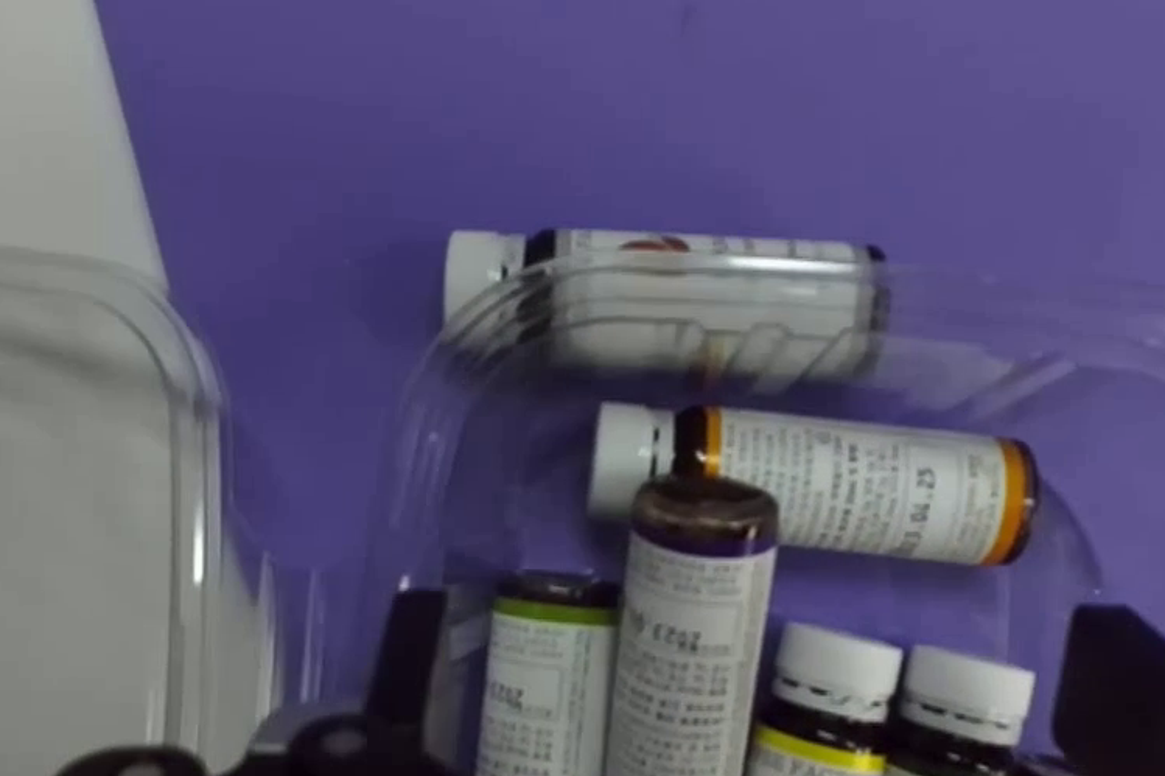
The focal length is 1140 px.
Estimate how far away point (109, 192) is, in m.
0.222
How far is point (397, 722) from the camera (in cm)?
12.4
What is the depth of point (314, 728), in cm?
11.6
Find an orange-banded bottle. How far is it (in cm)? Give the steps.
Location: (890, 490)
Opposite edges: (593, 459), (1037, 506)
Size in pixels = sqrt((1037 - 593)^2 + (506 - 459)^2) = 446 px
Real size: about 7.7 cm
Depth = focal length * real size / size in pixels = 1140 * 7.7 / 446 = 19.7 cm
